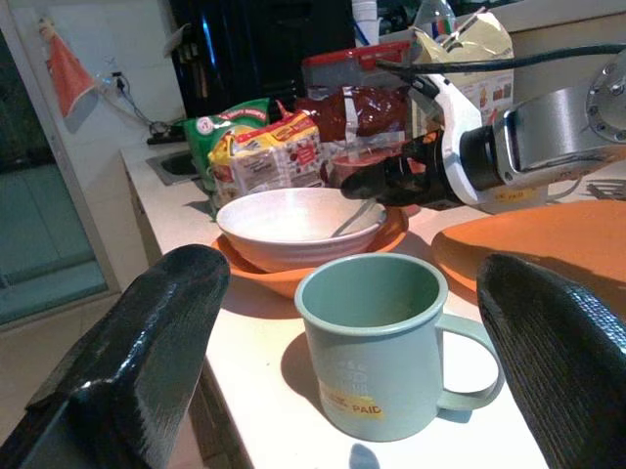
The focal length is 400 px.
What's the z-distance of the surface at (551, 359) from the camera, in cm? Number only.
7.1
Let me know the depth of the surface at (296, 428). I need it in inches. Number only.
9.6
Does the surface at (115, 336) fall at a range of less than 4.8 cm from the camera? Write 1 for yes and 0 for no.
0
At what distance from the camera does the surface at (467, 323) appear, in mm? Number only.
207
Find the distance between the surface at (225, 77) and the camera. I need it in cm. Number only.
62.5
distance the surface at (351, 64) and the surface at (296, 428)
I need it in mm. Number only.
554
